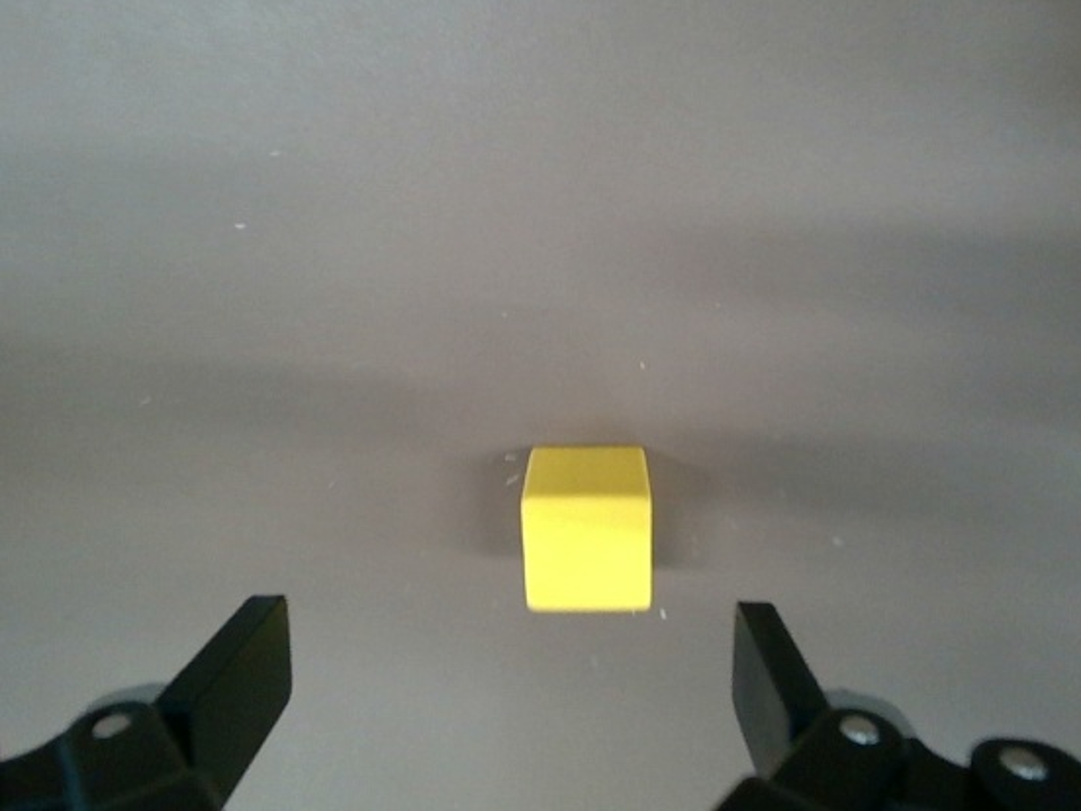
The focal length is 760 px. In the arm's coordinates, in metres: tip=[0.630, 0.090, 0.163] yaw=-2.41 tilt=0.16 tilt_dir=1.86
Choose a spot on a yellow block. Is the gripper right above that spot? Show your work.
Yellow block: at (588, 492)
Going straight down, the gripper lands at: (566, 382)
Error right in the image: about 0.011 m
Error up in the image: about -0.031 m
Image right, in the arm's axes = (cos(yaw), sin(yaw)) = (cos(-2.41), sin(-2.41)) = (-0.744, -0.668)
Image up, in the arm's axes = (-sin(yaw), cos(yaw)) = (0.668, -0.744)
Move = error right * image right + error up * image up = 0.011 * (-0.744, -0.668) + (-0.031) * (0.668, -0.744) = (-0.029, 0.016) m
Goal = tip + move = (0.630, 0.090) + (-0.029, 0.016) = (0.601, 0.106) m
Length of the move = sqrt((-0.029)^2 + 0.016^2) = 0.033 m
Lined up (within 0.02 m)? 0.033 >= 0.02, so no
